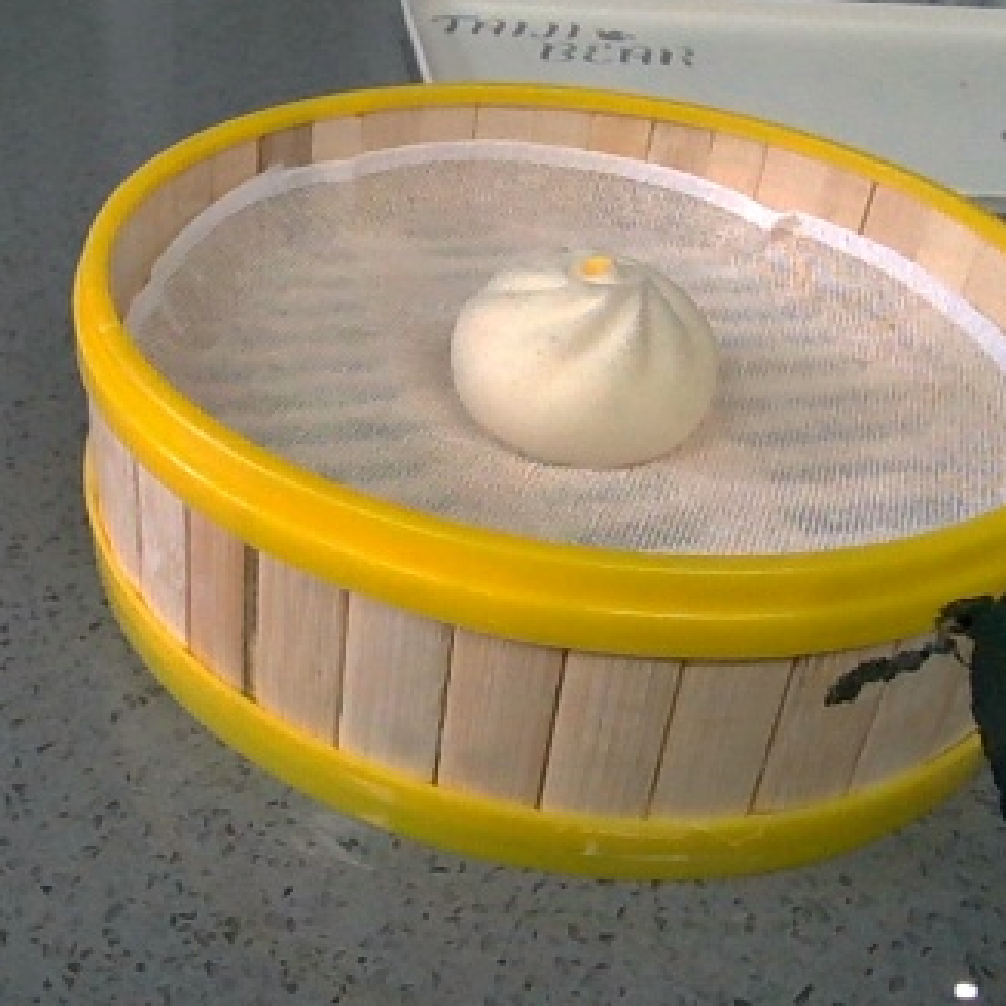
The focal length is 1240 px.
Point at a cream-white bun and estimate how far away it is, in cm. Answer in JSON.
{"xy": [581, 356], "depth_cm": 25.3}
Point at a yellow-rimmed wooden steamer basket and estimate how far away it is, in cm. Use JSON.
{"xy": [479, 689], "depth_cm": 19.1}
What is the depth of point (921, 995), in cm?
19.2
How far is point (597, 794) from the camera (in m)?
0.20
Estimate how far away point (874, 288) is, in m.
0.32
